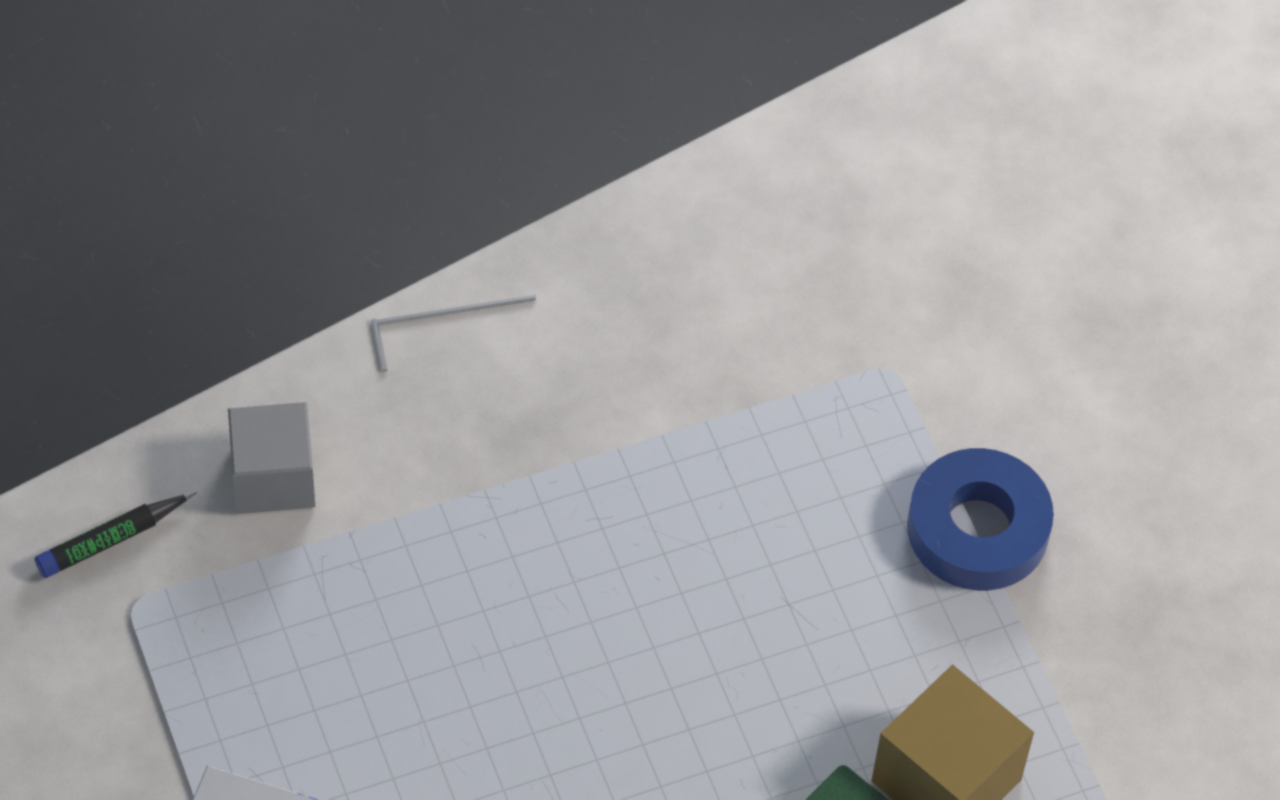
Comparing how far the spot at pixel <265, 353> and the block at <271, 457> are from the camera, the farther is the spot at pixel <265, 353>.
The block at <271, 457> lies at a distance from the spot at pixel <79, 544> of about 0.10 meters.
From the lens, the spot at pixel <784, 673> is about 1.89 meters away.
From the look of it, the hex key at <432, 314> is 1.99 meters from the camera.
From the viewpoint of this photo, the cube at <952, 745> is 1.81 meters away.
From the viewpoint of this photo, the marker at <106, 535> is 1.90 meters away.
